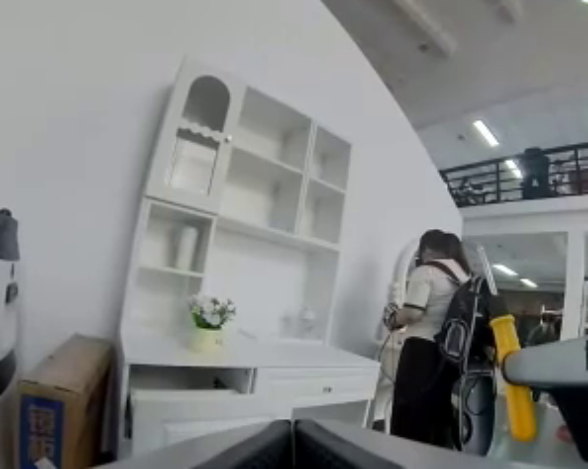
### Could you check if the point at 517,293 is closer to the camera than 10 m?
yes

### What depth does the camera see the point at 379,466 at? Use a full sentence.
The point at 379,466 appears at a camera distance of 64 mm.

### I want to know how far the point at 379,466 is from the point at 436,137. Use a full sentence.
The segment joining the point at 379,466 and the point at 436,137 has a length of 6383 mm.

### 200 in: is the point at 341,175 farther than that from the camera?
no

